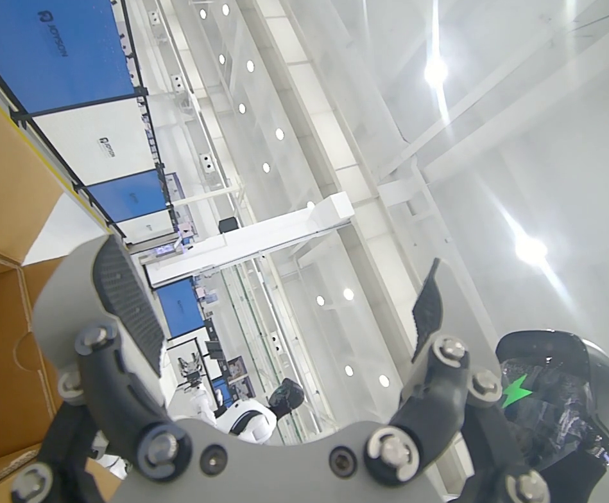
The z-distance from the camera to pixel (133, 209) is 4.32 m.
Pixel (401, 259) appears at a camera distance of 5.36 m.
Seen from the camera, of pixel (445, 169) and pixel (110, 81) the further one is pixel (445, 169).
